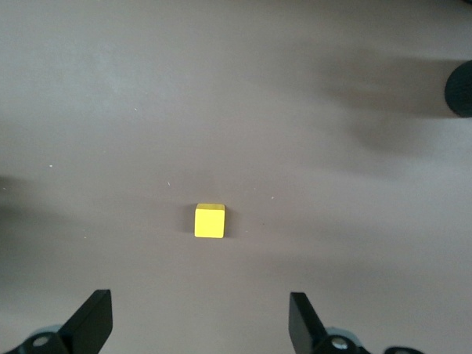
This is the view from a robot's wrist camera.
the yellow block seen at 210,221 forward offset from the fingertips along the approach axis ... 35 cm
